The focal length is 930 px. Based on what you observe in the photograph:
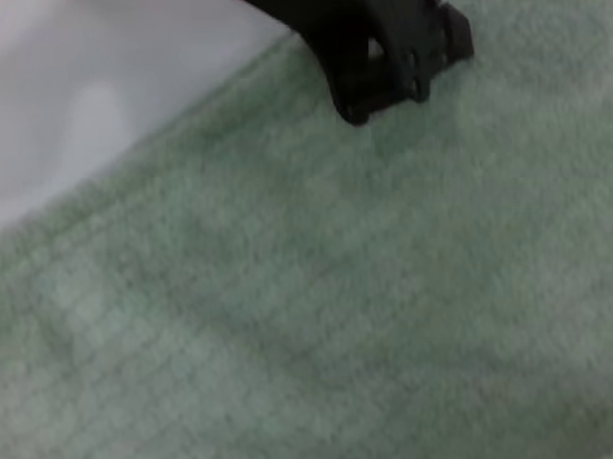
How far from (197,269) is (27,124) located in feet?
0.286

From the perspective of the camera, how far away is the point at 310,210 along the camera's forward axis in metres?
0.324

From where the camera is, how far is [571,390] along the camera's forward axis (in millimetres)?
298

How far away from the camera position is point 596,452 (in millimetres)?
291

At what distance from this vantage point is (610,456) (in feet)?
0.945

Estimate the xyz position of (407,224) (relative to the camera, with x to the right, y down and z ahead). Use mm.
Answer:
(35, -2, 321)

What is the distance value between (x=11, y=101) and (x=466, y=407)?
0.648ft

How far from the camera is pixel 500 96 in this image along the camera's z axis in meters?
0.339

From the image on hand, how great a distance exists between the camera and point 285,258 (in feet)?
1.043

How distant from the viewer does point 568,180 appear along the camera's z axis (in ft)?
1.069

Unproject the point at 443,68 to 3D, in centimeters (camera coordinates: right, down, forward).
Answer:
(4.8, -5.6, 32.8)

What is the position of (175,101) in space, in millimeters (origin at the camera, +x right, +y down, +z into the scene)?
(-48, -47, 347)

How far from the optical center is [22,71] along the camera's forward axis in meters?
0.356

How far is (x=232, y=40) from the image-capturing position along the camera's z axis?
35.7 centimetres

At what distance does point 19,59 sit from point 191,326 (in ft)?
0.422

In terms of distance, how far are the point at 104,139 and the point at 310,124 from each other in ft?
0.244

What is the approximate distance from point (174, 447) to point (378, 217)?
0.103 metres

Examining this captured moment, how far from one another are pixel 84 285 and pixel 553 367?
0.515 feet
